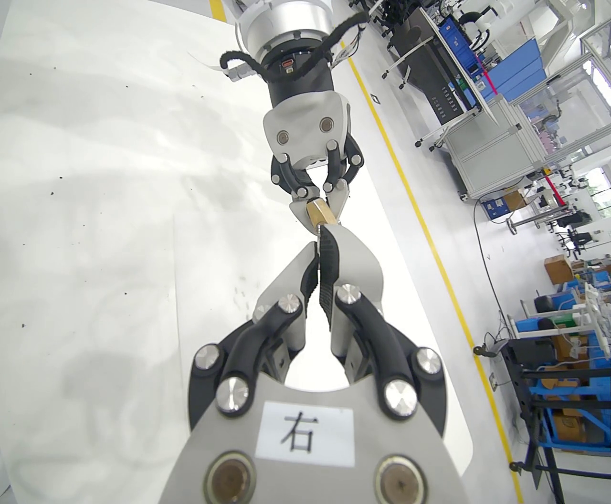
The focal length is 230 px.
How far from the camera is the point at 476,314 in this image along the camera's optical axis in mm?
2114

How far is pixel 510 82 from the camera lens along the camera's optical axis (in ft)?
15.370

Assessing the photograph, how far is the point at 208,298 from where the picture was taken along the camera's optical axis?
271mm

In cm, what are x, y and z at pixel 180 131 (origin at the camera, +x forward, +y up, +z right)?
(32.3, 16.4, -19.5)

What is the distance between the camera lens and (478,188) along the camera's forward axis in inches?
109.80

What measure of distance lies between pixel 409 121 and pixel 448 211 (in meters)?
1.264

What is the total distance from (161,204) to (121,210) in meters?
0.044

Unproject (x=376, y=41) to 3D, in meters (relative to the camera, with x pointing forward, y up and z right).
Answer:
(3.308, 3.054, 0.990)

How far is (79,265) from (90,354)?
0.091 metres

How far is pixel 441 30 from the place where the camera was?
90.78 inches

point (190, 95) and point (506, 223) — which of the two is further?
point (506, 223)

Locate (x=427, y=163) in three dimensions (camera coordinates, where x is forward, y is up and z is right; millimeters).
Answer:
(2692, 931, 1388)

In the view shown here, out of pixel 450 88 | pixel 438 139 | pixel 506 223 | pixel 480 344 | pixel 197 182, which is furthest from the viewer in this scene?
pixel 506 223

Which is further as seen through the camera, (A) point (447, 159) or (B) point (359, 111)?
(A) point (447, 159)

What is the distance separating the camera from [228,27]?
453 mm

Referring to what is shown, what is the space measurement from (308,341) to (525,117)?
338.3cm

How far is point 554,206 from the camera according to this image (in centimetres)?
376.7

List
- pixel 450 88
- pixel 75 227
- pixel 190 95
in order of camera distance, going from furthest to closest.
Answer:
pixel 450 88, pixel 190 95, pixel 75 227

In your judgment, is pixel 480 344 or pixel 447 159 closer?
pixel 480 344

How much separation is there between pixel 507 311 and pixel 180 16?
353.5cm

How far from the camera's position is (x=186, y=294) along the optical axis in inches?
10.25

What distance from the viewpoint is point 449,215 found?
8.314 ft

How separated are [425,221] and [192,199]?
2.279 m
